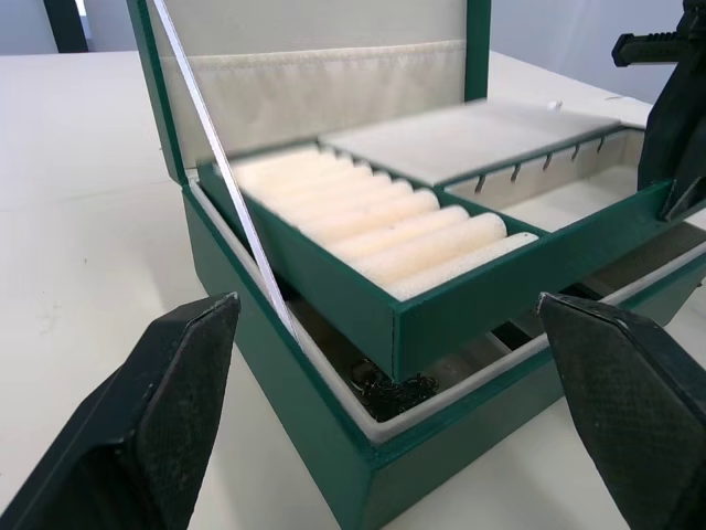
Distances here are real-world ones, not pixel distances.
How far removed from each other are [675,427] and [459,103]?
29.5 centimetres

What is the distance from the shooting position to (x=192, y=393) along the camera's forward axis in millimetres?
72

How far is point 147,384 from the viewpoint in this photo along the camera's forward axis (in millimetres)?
62

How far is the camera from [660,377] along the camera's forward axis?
2.50 inches

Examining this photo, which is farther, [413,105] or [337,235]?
[413,105]

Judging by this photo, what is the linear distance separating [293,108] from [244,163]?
0.06 meters

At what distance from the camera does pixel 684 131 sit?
0.16 m

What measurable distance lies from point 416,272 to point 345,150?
12.6cm

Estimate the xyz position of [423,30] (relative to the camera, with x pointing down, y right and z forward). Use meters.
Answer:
(-0.158, 0.049, 0.288)

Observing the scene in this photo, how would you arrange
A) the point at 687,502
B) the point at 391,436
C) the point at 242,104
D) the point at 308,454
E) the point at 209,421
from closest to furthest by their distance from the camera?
1. the point at 687,502
2. the point at 209,421
3. the point at 391,436
4. the point at 308,454
5. the point at 242,104

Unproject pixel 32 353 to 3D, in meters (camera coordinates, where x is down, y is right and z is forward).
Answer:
(0.041, -0.148, 0.201)

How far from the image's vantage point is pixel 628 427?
70mm

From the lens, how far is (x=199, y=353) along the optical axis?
7.5cm

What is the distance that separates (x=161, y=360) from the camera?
0.07 metres

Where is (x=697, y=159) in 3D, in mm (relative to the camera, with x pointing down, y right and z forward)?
(-38, 124, 152)

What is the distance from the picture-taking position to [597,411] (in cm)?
7.8

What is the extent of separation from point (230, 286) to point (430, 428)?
10.0cm

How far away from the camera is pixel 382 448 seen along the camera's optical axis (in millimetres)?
111

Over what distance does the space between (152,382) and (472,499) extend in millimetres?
135

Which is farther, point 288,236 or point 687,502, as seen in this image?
point 288,236

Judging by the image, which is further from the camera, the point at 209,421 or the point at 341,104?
the point at 341,104

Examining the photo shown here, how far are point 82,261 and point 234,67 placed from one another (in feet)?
0.47

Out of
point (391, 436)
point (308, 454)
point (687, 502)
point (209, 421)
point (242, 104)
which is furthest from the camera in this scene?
point (242, 104)
